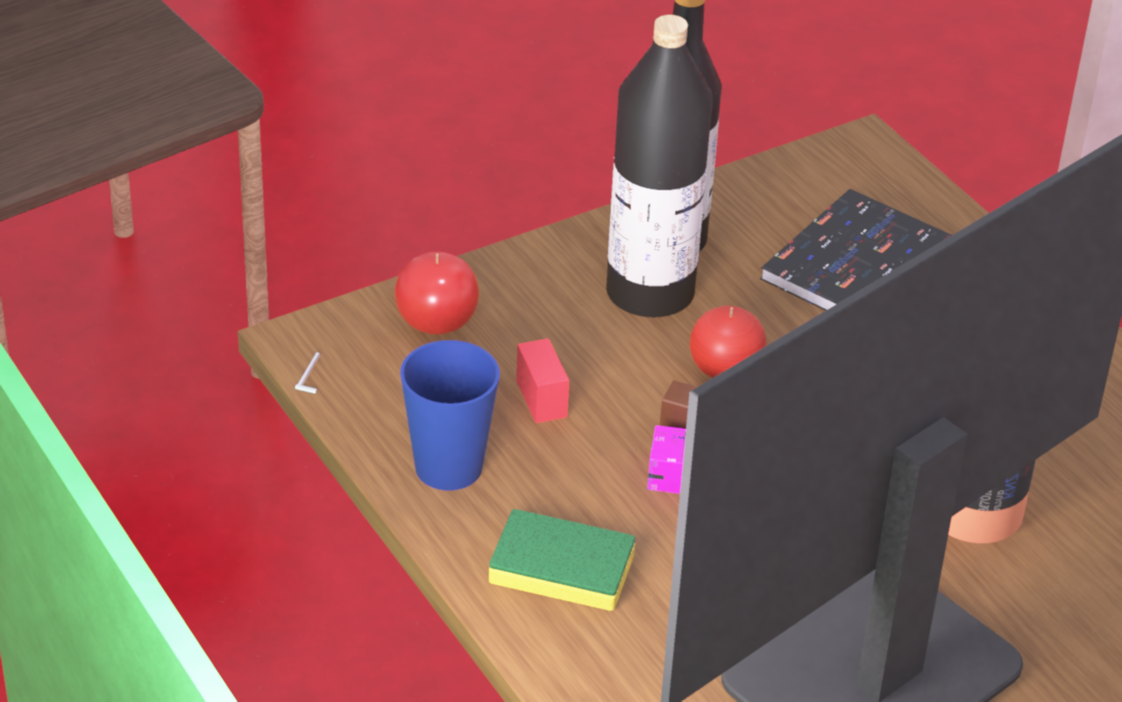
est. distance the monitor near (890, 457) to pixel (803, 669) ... 0.26 metres
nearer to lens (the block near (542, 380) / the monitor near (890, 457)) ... the monitor
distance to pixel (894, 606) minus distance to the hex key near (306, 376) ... -0.37 metres
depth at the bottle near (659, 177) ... 2.41 metres
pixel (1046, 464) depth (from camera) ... 2.38 metres
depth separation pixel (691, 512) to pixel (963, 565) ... 0.47 metres
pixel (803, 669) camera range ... 2.16 metres
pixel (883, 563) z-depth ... 2.05 metres
